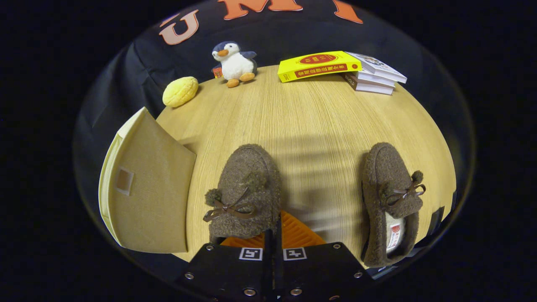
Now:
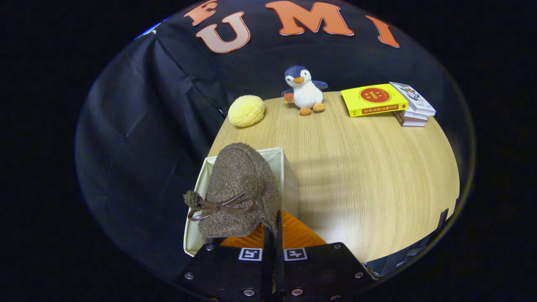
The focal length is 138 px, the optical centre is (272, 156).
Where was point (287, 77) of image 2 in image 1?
[213, 52]
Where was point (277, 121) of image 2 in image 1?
[205, 97]
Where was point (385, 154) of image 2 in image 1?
[321, 119]
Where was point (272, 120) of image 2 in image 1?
[202, 96]
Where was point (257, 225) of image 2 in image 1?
on the gripper
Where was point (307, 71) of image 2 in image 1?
[234, 44]
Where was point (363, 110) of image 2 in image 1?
[297, 73]
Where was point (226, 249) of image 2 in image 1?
on the gripper
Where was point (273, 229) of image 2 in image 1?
on the gripper
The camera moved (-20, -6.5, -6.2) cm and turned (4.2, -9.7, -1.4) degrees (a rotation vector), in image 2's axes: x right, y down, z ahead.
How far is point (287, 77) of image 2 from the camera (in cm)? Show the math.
In image 1: (213, 52)
Lens distortion: too large to triangulate
Depth ≈ 44.3 cm
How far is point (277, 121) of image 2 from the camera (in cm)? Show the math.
In image 1: (205, 97)
Lens distortion: too large to triangulate
Depth ≈ 56.7 cm
